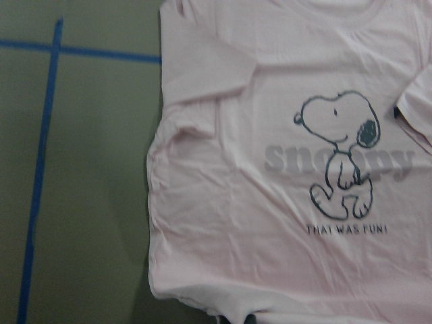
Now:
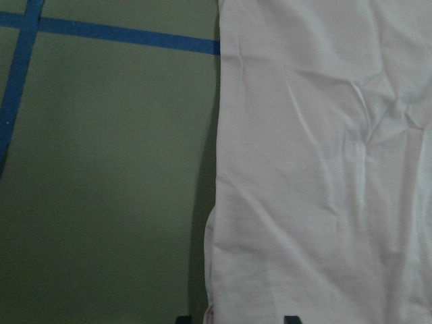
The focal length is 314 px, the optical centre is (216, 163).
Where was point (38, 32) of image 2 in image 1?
[60, 55]
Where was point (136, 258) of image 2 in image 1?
[112, 160]
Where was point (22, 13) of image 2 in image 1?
[51, 45]
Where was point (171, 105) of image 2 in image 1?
[126, 89]
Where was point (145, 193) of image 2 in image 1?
[115, 131]
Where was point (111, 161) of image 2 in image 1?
[98, 117]
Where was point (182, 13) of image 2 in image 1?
[131, 42]
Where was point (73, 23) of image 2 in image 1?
[77, 50]
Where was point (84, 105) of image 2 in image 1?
[84, 91]
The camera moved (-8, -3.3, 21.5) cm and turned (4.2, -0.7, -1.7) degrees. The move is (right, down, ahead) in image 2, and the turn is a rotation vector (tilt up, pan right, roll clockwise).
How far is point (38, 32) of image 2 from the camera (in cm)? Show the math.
Match in image 1: (60, 55)
Lens distortion: small
Without the rotation = (60, 55) rotated by (-4.2, 0.7, 1.7) degrees = (71, 76)
Parallax in y = 76 - 32 = 44 px
Pixels from centre = 76 - 163 = -87 px
Depth = (focal length * move down - pixels from centre * move ahead) / parallax = (314 * (-3.3) - (-87) * 21.5) / 44 = (-1036.2 - (-1870.5)) / 44 = 834.3 / 44 = 19.0 cm
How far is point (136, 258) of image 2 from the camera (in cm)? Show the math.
Match in image 1: (112, 160)
Lens distortion: small
Without the rotation = (112, 160) rotated by (-4.2, 0.7, 1.7) degrees = (116, 180)
Parallax in y = 180 - 258 = -78 px
Pixels from centre = 180 - 163 = 17 px
Depth = (focal length * move down - pixels from centre * move ahead) / parallax = (314 * (-3.3) - 17 * 21.5) / (-78) = (-1036.2 - 365.5) / (-78) = -1401.7 / (-78) = 18.0 cm
